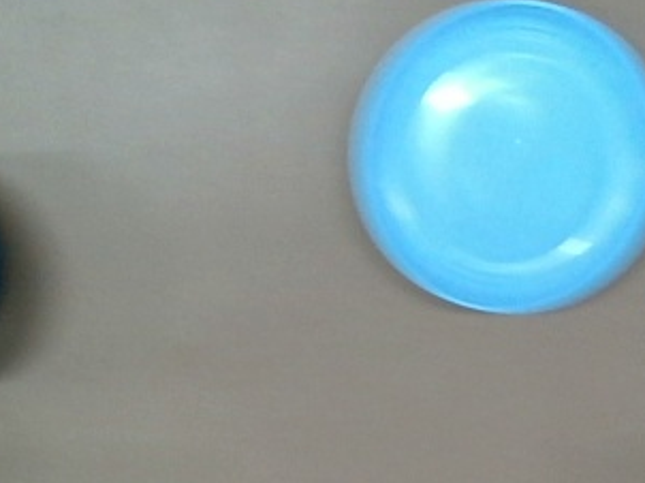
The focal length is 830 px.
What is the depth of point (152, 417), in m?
0.65
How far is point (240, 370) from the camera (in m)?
0.62
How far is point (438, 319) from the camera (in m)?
0.59
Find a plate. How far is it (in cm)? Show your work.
Location: (511, 129)
Edge pixels: (498, 310), (526, 1)
Apparent size = sqrt((526 - 498)^2 + (310 - 1)^2) = 310 px
True size ≈ 19.7 cm
Distance from the camera = focal length * true size / apparent size = 830 * 19.7 / 310 = 52.7 cm
